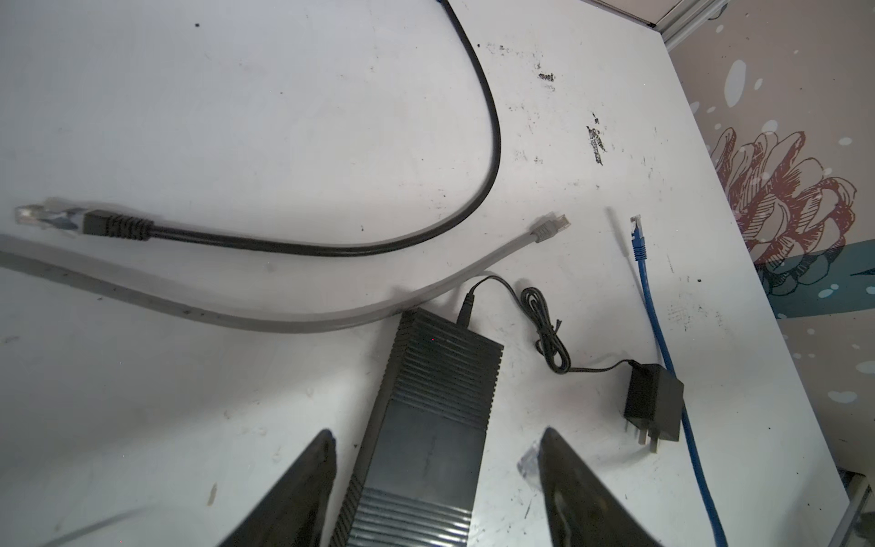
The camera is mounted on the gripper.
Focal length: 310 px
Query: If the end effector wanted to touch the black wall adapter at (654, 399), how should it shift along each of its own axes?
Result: 0.185 m right, 0.120 m down and 0.119 m forward
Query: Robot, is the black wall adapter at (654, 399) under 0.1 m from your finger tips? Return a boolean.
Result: False
